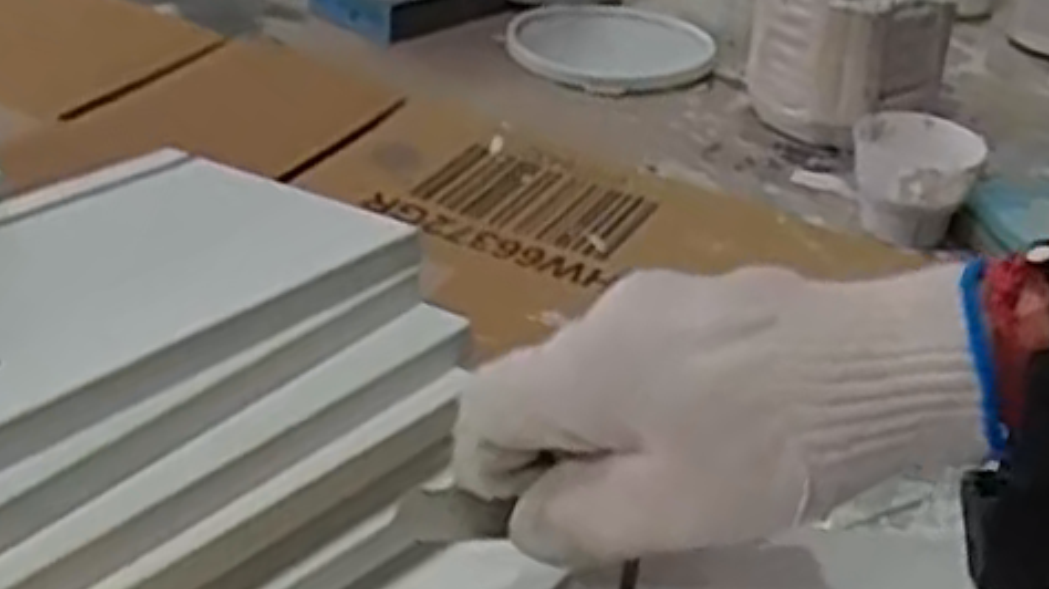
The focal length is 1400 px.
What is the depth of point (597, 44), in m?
0.86
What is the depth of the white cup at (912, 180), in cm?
69.2
